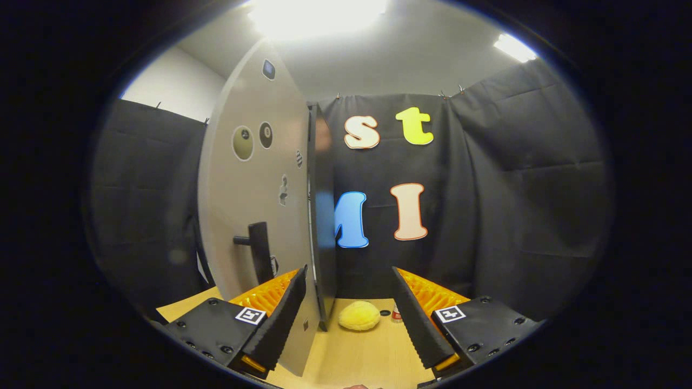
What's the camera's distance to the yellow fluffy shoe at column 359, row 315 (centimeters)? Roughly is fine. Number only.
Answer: 55
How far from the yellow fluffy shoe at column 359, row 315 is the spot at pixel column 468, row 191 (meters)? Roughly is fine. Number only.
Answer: 0.85
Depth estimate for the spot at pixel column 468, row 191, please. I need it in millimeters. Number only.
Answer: 782
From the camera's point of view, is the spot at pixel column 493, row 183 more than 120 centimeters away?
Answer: No
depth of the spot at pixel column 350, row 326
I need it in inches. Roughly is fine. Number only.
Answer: 21
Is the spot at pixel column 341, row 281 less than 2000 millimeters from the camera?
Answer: Yes
